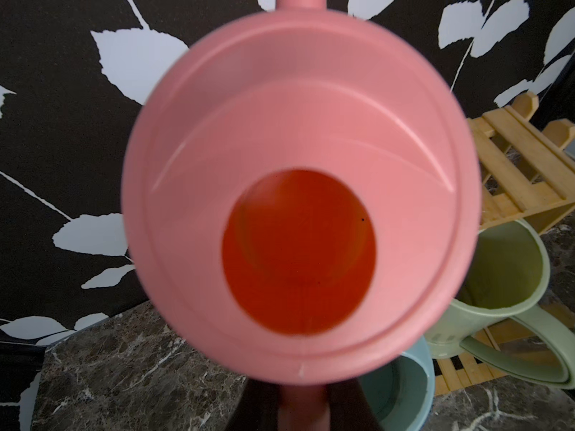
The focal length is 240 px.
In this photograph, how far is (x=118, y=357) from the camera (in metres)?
0.48

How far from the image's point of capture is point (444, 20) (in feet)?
0.97

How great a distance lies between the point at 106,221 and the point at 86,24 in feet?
0.77

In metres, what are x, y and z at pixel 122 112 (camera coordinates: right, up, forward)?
(-0.172, 0.101, 0.264)

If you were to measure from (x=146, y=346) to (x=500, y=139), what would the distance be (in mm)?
618

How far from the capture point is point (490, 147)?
216 millimetres

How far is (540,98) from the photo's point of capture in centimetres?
49.7

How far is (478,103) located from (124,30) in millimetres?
560

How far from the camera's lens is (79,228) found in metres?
0.35

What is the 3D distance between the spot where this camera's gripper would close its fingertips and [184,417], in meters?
0.44

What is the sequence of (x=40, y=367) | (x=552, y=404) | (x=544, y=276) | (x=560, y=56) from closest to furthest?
(x=544, y=276) → (x=552, y=404) → (x=560, y=56) → (x=40, y=367)

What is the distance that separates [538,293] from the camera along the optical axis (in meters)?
0.18

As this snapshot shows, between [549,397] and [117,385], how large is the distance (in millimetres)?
672

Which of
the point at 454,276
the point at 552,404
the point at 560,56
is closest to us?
the point at 454,276

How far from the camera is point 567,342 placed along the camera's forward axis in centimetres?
16.8

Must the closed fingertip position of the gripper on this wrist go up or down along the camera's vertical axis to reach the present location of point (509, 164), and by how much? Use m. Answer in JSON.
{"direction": "up", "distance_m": 0.091}

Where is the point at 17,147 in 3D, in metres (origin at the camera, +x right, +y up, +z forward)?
(-0.268, 0.064, 0.258)

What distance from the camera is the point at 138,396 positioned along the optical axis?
0.242 ft

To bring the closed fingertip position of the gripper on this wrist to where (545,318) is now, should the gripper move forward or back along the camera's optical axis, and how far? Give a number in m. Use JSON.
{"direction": "forward", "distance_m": 0.082}

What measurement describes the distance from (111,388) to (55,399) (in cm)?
10.8

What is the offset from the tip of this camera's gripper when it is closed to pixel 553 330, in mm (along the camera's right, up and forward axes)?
(197, -35, 77)

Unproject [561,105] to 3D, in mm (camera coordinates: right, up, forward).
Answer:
(610, 229, 489)

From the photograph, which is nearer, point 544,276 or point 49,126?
point 544,276

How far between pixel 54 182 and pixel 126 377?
0.35 m

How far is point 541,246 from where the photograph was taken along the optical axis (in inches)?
7.59

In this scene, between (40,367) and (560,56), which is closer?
(560,56)

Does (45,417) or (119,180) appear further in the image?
(45,417)
